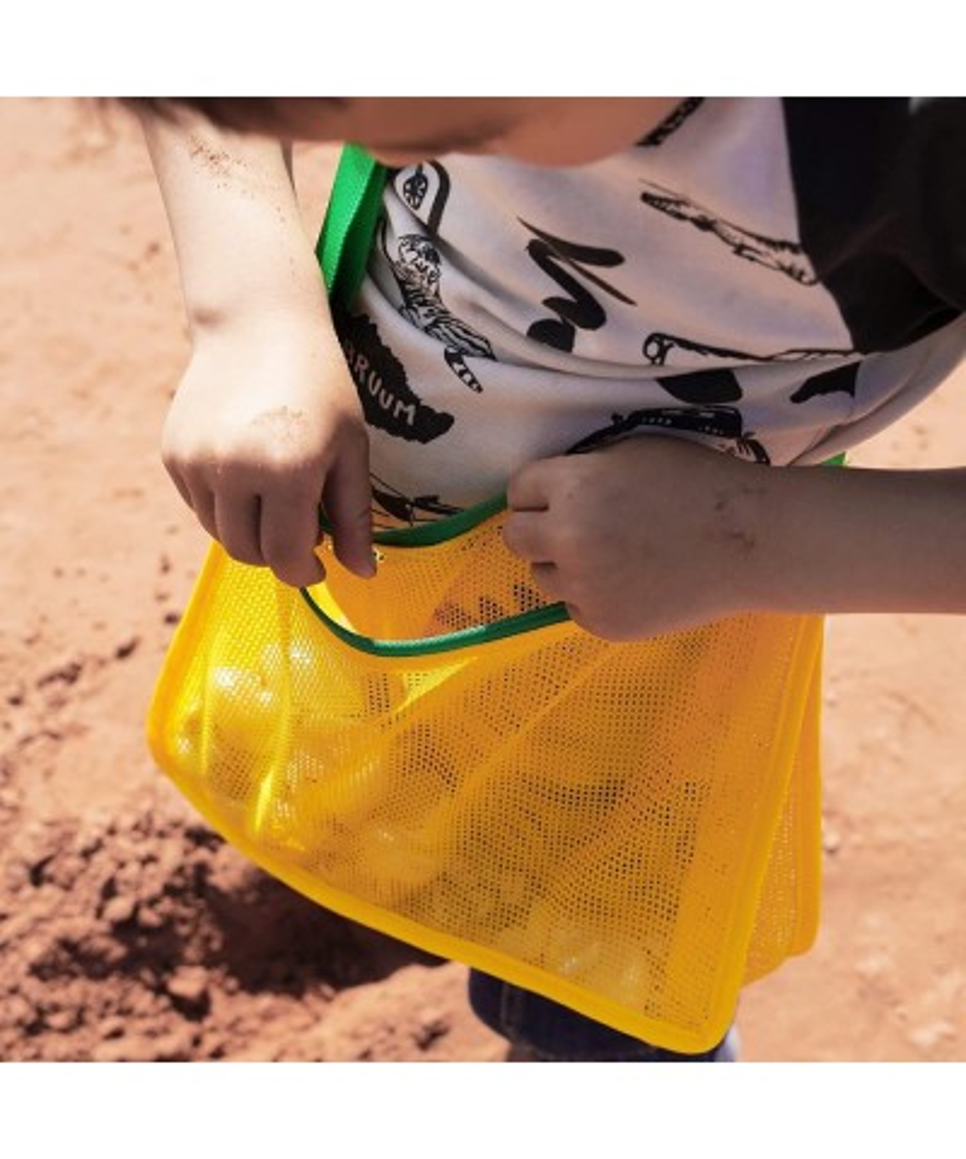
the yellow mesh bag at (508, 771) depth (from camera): 837 millimeters
